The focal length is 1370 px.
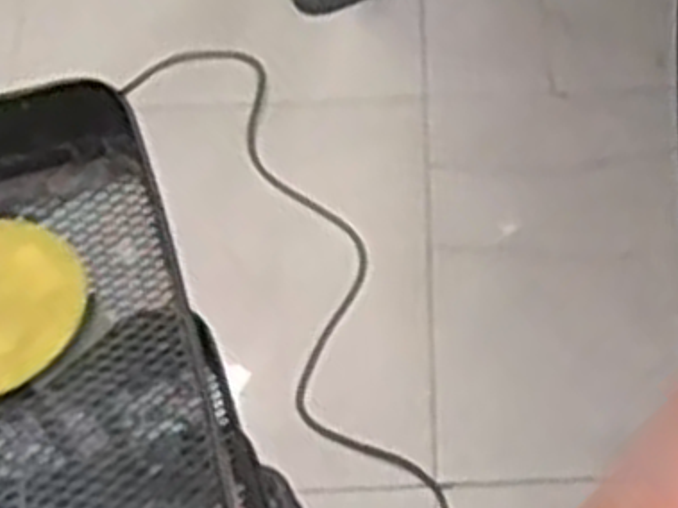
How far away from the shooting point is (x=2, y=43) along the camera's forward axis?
6.969 ft

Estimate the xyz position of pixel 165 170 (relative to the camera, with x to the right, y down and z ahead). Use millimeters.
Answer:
(-235, -114, 1907)

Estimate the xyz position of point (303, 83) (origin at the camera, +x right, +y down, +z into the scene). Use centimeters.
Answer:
(-5.2, -25.2, 204.5)

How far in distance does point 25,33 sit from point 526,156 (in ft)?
2.62

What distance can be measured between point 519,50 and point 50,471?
1.23 meters

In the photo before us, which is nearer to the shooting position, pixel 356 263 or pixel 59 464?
pixel 59 464

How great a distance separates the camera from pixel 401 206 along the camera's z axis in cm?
188.4

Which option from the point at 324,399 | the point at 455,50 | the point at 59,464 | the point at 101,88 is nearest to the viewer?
the point at 59,464

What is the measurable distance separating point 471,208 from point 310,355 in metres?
0.30

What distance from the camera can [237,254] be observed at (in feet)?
6.01

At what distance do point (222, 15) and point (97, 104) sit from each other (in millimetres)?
1121

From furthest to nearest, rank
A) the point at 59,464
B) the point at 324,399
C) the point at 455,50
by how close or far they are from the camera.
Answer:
1. the point at 455,50
2. the point at 324,399
3. the point at 59,464

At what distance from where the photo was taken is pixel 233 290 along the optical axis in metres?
1.81

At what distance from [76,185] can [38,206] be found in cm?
3.3

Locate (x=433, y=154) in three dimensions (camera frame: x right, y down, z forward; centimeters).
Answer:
(13.4, -14.0, 193.6)

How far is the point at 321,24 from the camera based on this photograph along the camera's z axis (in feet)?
6.97

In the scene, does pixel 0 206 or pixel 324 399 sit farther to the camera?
pixel 324 399

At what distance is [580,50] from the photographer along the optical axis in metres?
1.97

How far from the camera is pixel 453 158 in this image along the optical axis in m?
1.93

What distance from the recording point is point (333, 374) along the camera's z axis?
5.772 ft

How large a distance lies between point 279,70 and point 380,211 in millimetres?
325

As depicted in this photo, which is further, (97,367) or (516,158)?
(516,158)

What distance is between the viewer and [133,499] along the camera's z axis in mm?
933
